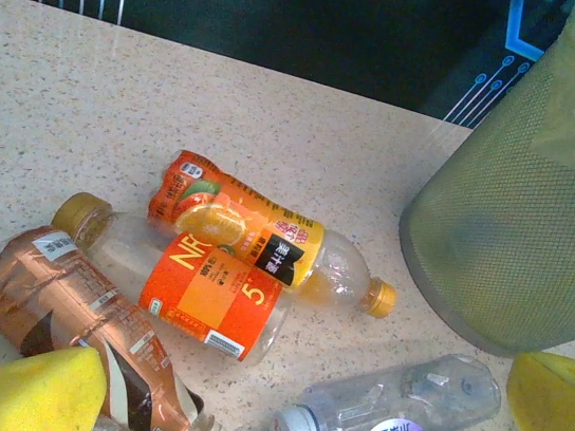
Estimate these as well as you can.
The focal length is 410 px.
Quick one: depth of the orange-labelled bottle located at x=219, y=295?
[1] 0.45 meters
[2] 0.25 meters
2
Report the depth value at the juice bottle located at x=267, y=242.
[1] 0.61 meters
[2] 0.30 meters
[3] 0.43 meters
2
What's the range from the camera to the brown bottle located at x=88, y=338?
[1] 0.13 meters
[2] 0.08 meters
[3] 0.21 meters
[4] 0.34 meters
3
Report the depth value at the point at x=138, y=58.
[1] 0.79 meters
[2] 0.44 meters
2
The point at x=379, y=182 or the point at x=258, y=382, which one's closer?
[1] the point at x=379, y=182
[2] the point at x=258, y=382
2
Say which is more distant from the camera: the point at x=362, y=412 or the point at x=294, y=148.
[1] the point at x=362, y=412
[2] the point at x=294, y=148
2
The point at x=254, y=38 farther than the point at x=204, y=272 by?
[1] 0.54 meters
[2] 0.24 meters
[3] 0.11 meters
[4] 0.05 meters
2
